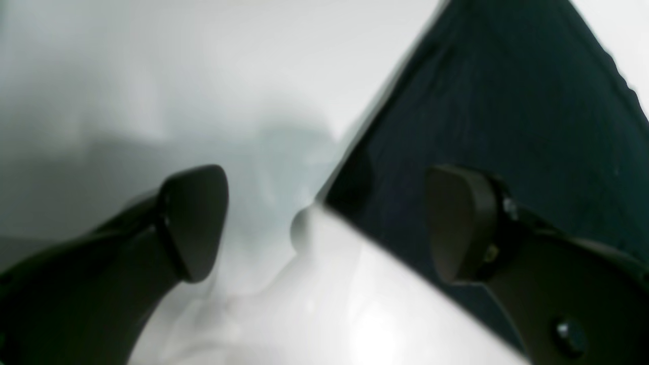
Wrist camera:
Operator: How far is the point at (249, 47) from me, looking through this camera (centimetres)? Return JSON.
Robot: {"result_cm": 13.8}
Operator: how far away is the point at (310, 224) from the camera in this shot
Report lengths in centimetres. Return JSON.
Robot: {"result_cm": 13.8}
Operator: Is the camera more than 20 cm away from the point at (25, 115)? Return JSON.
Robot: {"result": false}
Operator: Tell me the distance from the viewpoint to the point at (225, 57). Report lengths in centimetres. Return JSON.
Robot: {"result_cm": 13.4}
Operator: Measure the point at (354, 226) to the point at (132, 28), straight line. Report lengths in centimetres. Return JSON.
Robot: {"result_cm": 14.0}
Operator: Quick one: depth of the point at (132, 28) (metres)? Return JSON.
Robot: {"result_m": 0.122}
